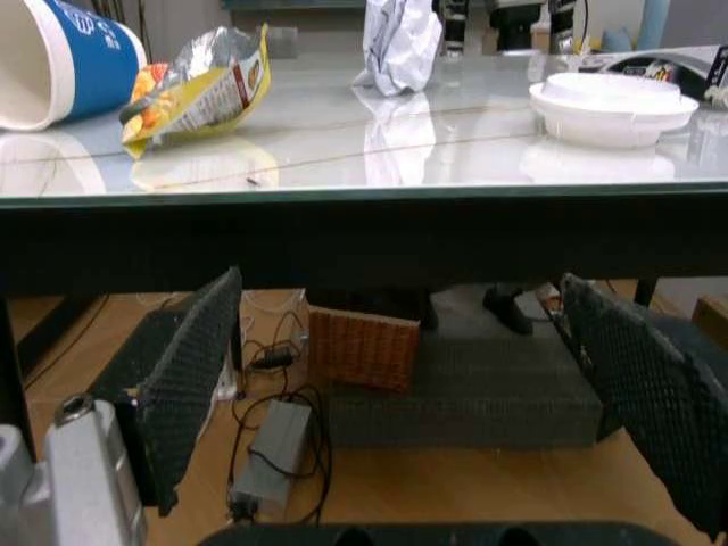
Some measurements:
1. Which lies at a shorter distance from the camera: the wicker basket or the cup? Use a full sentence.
Of the two, the wicker basket and the cup, the one nearest the camera is the cup.
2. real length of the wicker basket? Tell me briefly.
Tip to tip, the wicker basket measures about 29 cm.
